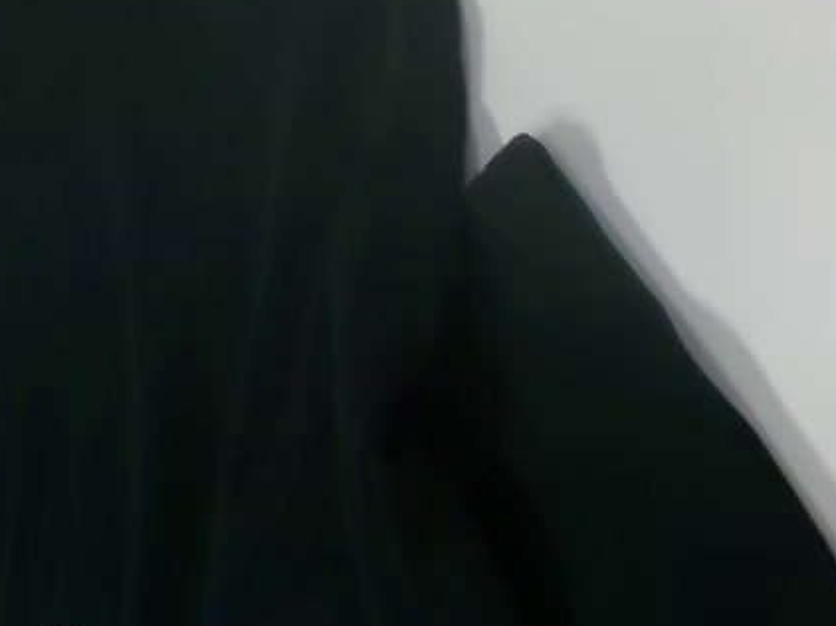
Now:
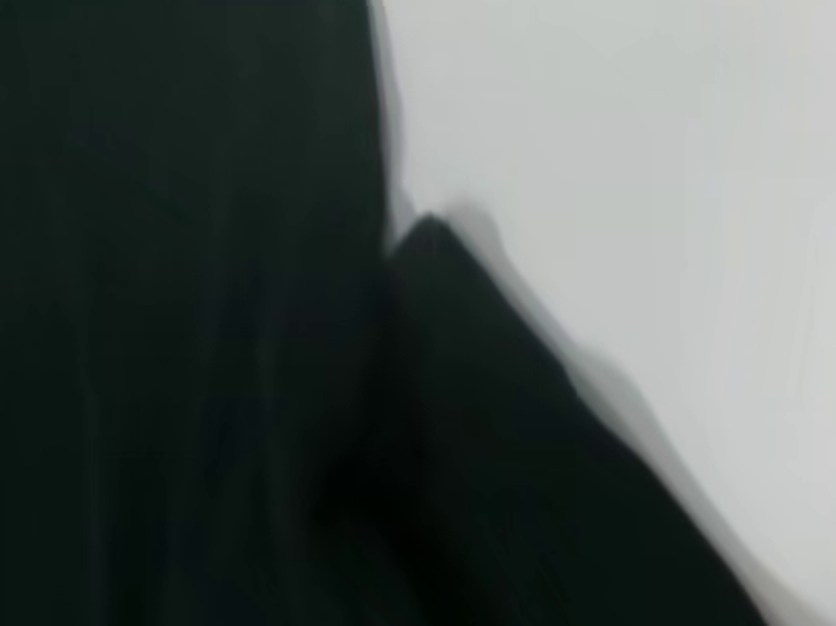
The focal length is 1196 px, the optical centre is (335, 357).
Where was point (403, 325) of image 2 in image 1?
[484, 255]
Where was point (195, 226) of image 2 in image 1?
[254, 148]
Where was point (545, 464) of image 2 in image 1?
[641, 406]
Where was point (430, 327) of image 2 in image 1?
[515, 257]
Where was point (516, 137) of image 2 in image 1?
[617, 52]
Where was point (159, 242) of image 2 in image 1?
[215, 165]
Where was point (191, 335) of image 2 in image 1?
[247, 264]
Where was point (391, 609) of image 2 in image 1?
[464, 555]
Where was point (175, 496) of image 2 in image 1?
[226, 432]
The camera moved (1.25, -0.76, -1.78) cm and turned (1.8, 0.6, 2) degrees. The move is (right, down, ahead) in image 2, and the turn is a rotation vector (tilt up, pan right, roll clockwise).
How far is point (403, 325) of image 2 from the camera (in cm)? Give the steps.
In image 1: (484, 255)
Lens distortion: small
With the camera's turn undone = (484, 255) rotated by (-1.8, -0.6, -2) degrees = (468, 288)
Parallax in x = 468 − 403 = 65 px
Pixels from centre = 468 − 335 = 133 px
Depth = (focal length × move right − pixels from centre × move ahead) ÷ parallax = (1196 × 1.25 − 133 × (-1.78)) ÷ 65 = (1495 − (-236.74)) ÷ 65 = 1731.74 ÷ 65 = 26.6 cm
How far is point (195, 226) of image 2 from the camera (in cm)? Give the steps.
In image 1: (254, 148)
Lens distortion: small
With the camera's turn undone = (254, 148) rotated by (-1.8, -0.6, -2) degrees = (235, 190)
Parallax in x = 235 − 195 = 40 px
Pixels from centre = 235 − 335 = -100 px
Depth = (focal length × move right − pixels from centre × move ahead) ÷ parallax = (1196 × 1.25 − (-100) × (-1.78)) ÷ 40 = (1495 − 178) ÷ 40 = 1317 ÷ 40 = 32.9 cm
